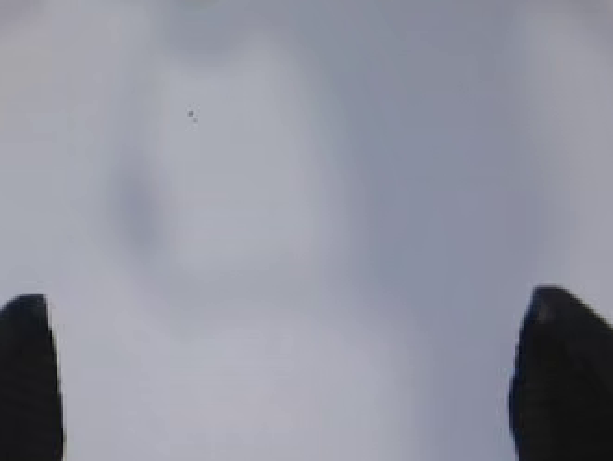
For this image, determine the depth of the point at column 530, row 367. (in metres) 0.116 m
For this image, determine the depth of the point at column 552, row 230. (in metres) 0.323 m
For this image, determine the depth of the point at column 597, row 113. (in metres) 0.317 m
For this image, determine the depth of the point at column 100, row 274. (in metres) 0.323 m
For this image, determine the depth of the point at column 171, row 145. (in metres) 0.317 m
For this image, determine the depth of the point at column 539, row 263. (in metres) 0.324 m
